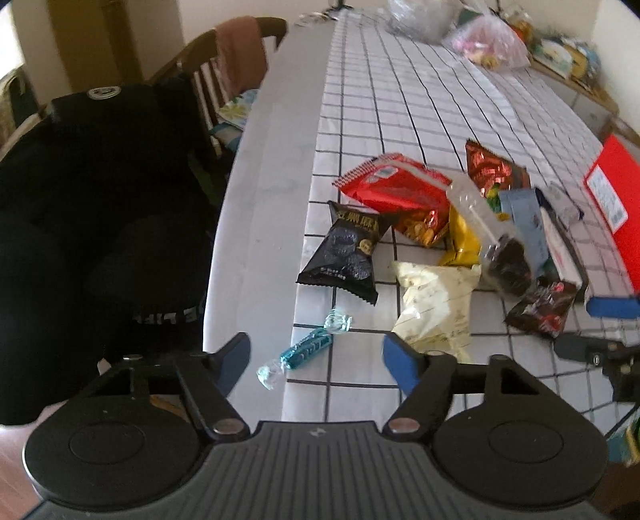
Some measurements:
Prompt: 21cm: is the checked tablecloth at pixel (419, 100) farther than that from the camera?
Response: Yes.

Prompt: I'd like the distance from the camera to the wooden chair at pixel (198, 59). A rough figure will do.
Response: Looks like 55cm.

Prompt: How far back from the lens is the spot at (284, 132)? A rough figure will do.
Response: Estimated at 33cm.

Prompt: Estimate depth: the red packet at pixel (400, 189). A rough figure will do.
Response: Estimated at 24cm.

